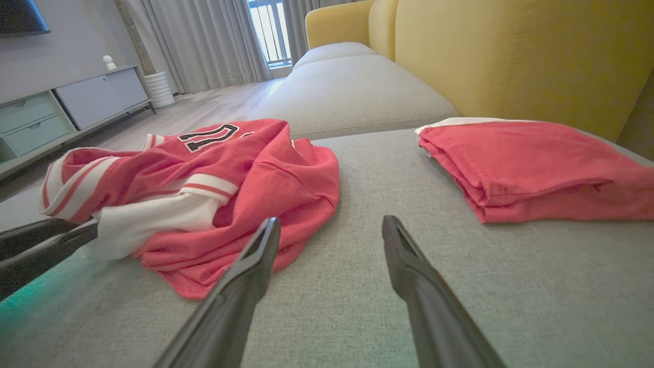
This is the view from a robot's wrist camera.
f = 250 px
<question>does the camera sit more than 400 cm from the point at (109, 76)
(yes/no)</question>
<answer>No.</answer>
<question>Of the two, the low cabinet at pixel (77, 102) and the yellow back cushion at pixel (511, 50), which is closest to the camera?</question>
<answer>The yellow back cushion.</answer>
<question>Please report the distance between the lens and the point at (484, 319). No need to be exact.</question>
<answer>About 14 cm.</answer>
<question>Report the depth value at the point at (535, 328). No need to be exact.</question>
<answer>About 14 cm.</answer>
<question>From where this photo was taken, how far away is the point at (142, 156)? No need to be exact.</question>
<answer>About 20 cm.</answer>
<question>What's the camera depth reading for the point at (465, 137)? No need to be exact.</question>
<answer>About 25 cm.</answer>
